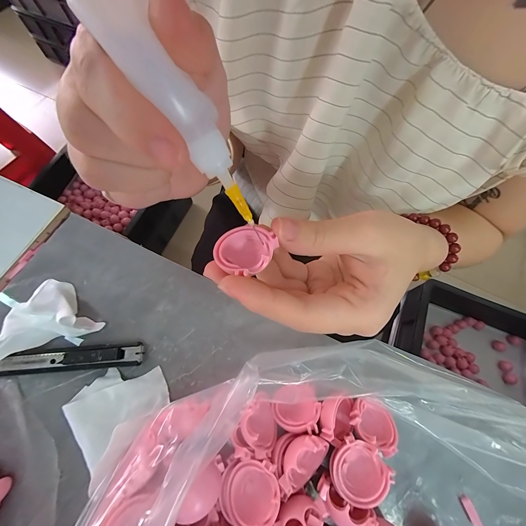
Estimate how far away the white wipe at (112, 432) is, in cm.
16.4
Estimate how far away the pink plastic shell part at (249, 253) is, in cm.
13.2
